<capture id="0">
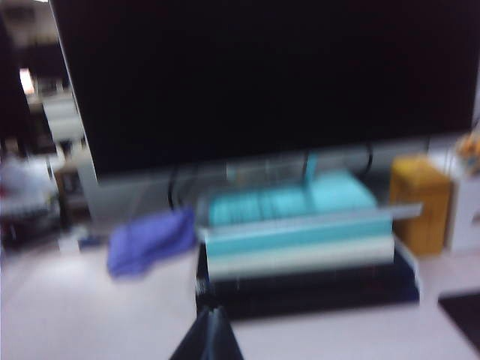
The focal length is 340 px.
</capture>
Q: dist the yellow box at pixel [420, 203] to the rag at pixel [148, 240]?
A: approx. 429 mm
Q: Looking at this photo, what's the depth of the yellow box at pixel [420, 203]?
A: approx. 476 mm
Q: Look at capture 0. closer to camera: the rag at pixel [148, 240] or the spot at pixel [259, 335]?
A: the spot at pixel [259, 335]
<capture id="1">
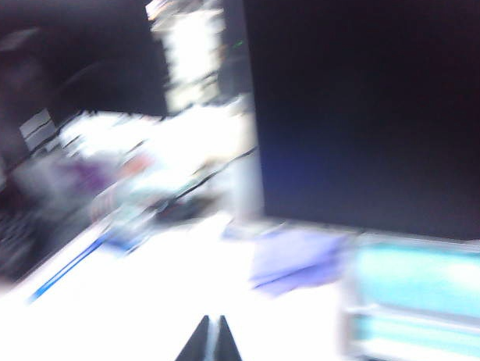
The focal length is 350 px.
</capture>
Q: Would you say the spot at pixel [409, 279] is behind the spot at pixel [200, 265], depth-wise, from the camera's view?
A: nope
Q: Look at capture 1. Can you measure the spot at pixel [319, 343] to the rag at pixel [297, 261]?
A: approx. 124 mm
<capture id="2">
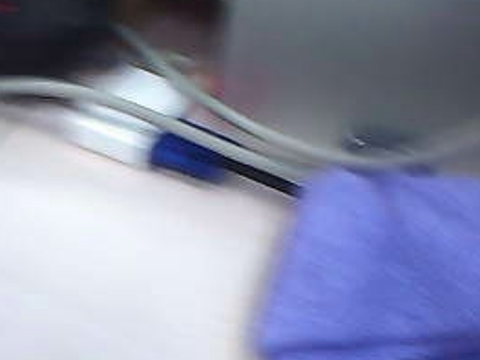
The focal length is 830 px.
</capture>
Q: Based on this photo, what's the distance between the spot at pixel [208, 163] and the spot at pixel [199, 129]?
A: approx. 19 mm
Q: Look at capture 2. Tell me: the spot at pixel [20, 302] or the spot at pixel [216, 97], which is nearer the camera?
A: the spot at pixel [20, 302]
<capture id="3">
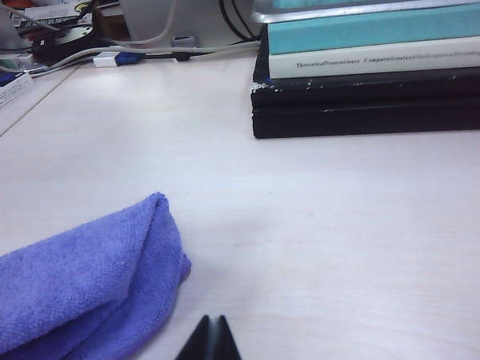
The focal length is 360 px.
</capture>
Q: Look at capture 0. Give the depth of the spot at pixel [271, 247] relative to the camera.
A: approx. 455 mm
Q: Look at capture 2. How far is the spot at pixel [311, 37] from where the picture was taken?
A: approx. 374 mm
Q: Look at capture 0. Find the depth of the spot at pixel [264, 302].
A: approx. 438 mm
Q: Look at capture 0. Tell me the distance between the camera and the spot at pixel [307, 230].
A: approx. 458 mm
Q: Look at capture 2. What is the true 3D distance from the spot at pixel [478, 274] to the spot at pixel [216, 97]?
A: approx. 163 mm
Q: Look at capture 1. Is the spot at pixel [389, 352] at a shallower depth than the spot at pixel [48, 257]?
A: yep
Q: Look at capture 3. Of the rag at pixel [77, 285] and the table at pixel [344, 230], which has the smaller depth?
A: the rag
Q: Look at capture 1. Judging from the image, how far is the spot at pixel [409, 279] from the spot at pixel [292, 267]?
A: approx. 177 mm
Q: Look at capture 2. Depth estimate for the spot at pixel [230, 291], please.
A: approx. 342 mm
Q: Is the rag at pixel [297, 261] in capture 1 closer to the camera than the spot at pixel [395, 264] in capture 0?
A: nope
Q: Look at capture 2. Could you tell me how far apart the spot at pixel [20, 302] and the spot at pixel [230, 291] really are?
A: approx. 85 mm
